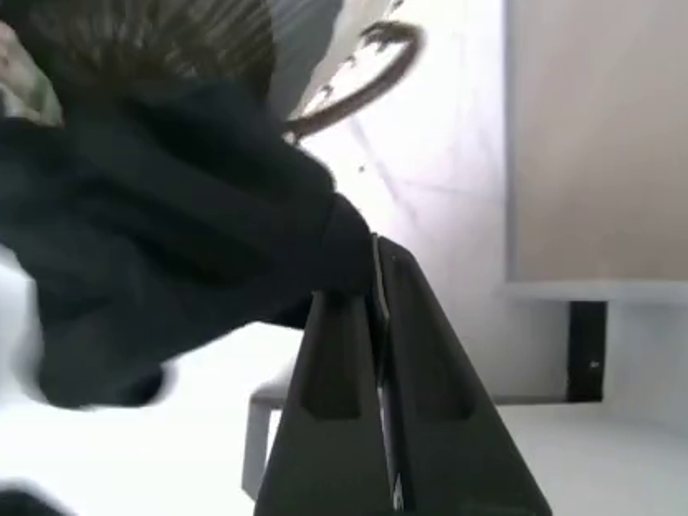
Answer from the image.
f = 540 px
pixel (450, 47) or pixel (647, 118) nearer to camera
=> Pixel (647, 118).
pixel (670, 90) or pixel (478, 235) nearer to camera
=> Pixel (670, 90).
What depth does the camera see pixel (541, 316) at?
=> 123.3 centimeters.
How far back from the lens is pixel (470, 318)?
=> 112.5 centimeters.
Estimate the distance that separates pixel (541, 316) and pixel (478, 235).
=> 26.3 centimeters.
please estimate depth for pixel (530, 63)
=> 112.7 centimeters.
